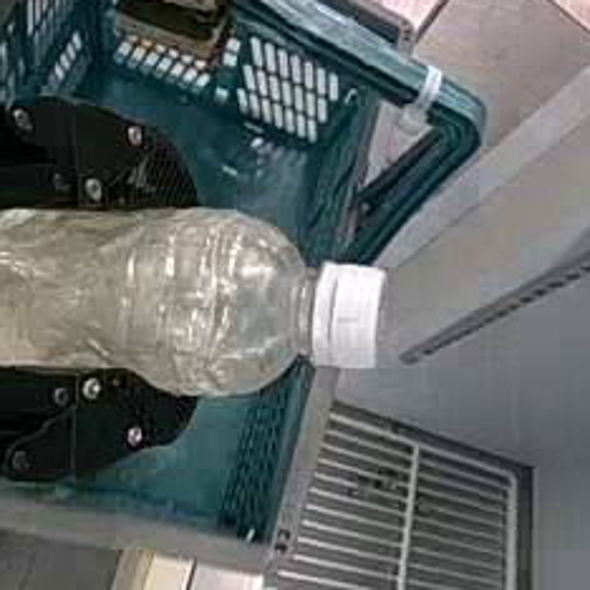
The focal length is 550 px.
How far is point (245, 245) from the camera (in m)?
0.146
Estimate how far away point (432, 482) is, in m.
0.692
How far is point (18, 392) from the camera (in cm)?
11.2
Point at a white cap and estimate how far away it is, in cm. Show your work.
Position in the image: (351, 316)
Opposite edges: (340, 367), (352, 264)
Span in the image = sqrt((352 - 340)**2 + (367 - 264)**2) = 104 px
Physical span ~ 2.8 cm
Distance = focal length * physical span / span in the image = 550 * 2.8 / 104 = 14.8 cm
